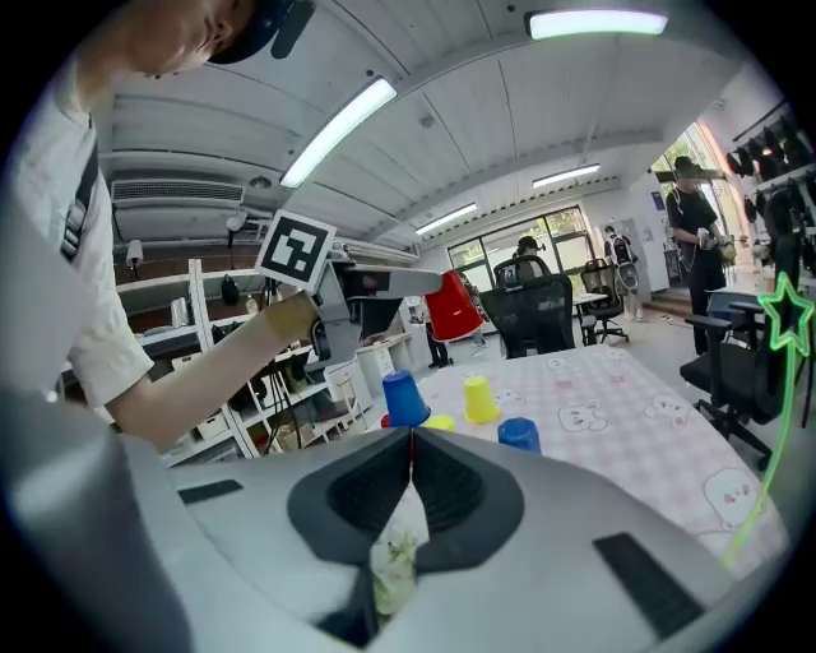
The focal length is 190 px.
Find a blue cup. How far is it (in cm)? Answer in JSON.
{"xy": [403, 399], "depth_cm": 28.8}
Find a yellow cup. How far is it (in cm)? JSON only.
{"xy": [480, 407], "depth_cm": 35.7}
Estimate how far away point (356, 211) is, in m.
2.745
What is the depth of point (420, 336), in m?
4.162
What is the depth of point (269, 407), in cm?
144.5
